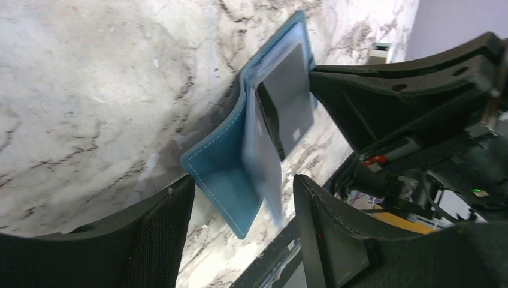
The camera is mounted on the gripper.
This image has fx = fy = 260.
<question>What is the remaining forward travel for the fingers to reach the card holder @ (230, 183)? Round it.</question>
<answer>0.01 meters</answer>
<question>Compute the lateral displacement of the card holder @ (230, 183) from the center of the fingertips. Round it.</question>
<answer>Left 0.01 meters</answer>
